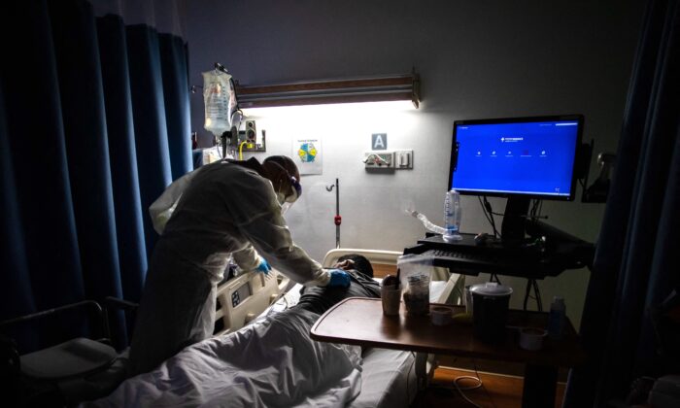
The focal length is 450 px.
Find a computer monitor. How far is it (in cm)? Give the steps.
Position in the image: (516, 162)
Edge pixels: (450, 170), (576, 155)
Size in the image = √((576 − 450)² + (170 − 155)²) = 127 px
Actual size ≈ 44.8 cm
Depth = focal length × actual size / size in the image = 450 × 44.8 / 127 = 158.7 cm
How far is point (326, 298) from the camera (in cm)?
176.8
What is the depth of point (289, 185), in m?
1.87
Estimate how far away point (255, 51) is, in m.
2.57
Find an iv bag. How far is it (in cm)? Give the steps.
Position in the image: (218, 101)
Edge pixels: (217, 70), (219, 136)
Size in the image = √((219 − 217)² + (136 − 70)²) = 66 px
Actual size ≈ 32.9 cm
Depth = focal length × actual size / size in the image = 450 × 32.9 / 66 = 224.3 cm
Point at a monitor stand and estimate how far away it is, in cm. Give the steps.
Position in the image: (515, 221)
Edge pixels: (510, 246), (519, 196)
Size in the image = √((519 − 510)² + (246 − 196)²) = 51 px
Actual size ≈ 17.8 cm
Depth = focal length × actual size / size in the image = 450 × 17.8 / 51 = 157.1 cm
